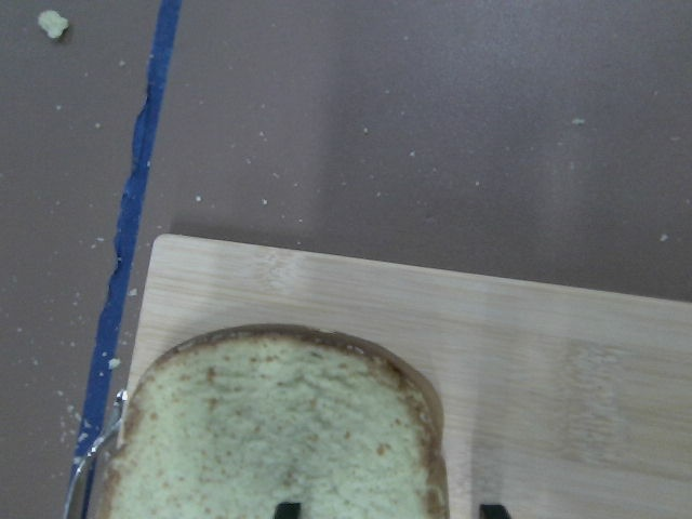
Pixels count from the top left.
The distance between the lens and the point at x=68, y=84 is 22.1cm.
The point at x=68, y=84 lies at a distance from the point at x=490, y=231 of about 19.3cm.
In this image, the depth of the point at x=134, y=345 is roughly 20.4cm.
